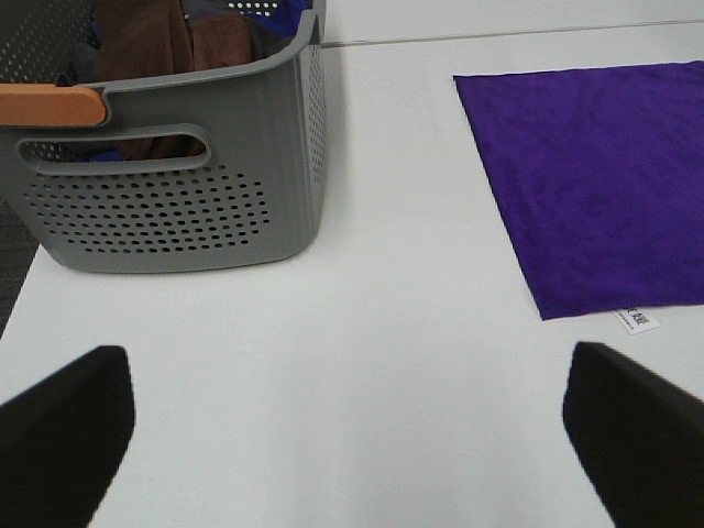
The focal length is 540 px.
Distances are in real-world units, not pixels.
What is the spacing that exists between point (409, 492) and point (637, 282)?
0.245 meters

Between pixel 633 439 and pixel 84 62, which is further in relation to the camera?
pixel 84 62

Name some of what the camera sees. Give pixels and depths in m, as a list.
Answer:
- brown cloth [155, 45]: 0.497 m

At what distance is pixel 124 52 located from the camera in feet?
1.647

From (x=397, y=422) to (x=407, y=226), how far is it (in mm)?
183

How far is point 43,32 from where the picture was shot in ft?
1.651

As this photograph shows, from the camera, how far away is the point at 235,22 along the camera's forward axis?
20.05 inches

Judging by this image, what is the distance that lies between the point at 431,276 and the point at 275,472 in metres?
0.193

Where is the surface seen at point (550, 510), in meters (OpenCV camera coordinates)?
(0.120, 0.162, 0.328)

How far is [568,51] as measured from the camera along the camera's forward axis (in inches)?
26.30

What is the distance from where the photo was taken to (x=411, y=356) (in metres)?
0.401

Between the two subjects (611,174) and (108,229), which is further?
(611,174)

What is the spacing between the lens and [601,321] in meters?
0.412

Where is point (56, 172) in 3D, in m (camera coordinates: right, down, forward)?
(-0.196, -0.045, 0.367)

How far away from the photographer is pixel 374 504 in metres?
0.336

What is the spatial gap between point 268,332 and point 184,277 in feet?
0.318

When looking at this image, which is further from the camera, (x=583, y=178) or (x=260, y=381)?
(x=583, y=178)

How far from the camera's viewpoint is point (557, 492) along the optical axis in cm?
33.5
